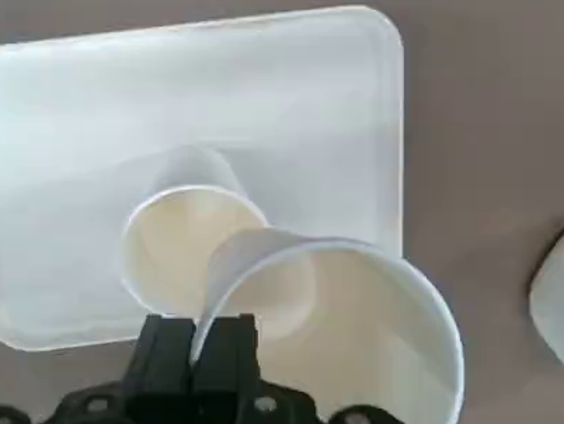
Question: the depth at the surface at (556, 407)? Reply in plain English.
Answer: Measured from the camera, the surface at (556, 407) is 0.501 meters away.

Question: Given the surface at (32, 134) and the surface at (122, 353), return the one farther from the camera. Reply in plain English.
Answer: Of the pair the surface at (32, 134) and the surface at (122, 353), the one farther out is the surface at (122, 353).

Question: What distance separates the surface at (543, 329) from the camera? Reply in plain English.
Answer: In camera coordinates, the surface at (543, 329) has a depth of 0.427 meters.

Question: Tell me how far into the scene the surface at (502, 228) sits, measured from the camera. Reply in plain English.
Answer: The surface at (502, 228) appears at a camera distance of 0.420 meters.

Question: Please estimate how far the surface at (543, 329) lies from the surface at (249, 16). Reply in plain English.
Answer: The distance separating the surface at (543, 329) and the surface at (249, 16) is roughly 0.314 meters.

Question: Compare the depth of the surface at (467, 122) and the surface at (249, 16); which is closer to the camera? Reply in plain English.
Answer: Of the surface at (249, 16) and the surface at (467, 122), the one nearer the lens is the surface at (249, 16).

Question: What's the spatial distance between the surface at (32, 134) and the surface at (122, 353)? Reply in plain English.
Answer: Measured in 3D, the distance from the surface at (32, 134) to the surface at (122, 353) is 0.180 meters.

